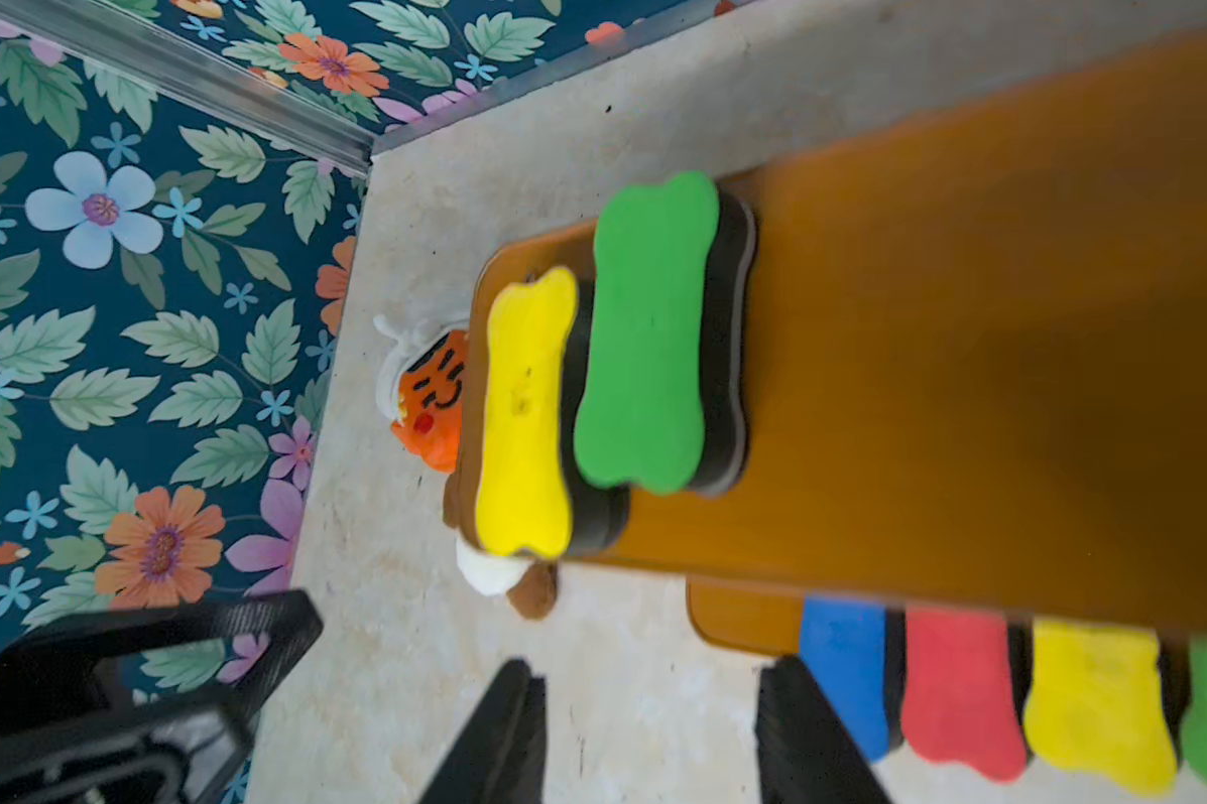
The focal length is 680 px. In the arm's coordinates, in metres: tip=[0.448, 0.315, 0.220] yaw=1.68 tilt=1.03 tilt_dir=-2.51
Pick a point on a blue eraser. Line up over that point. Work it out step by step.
Blue eraser: at (844, 631)
Where the gripper would land: (979, 638)
Offset right in the picture ≈ -0.045 m
Offset up in the picture ≈ 0.000 m
Picture right, in the arm's axes = (cos(yaw), sin(yaw)) = (cos(1.68), sin(1.68)) = (-0.109, 0.994)
Picture up, in the arm's axes = (-sin(yaw), cos(yaw)) = (-0.994, -0.109)
Move = offset right × picture right + offset up × picture up = -0.045 × (-0.109, 0.994) + 0.000 × (-0.994, -0.109) = (0.005, -0.045) m
Goal = tip + move = (0.448, 0.315) + (0.005, -0.045) = (0.453, 0.270) m
Length of the move = √(0.005² + (-0.045)²) = 0.045 m
Lined up already (within 0.02 m)? 0.045 ≥ 0.02, so no
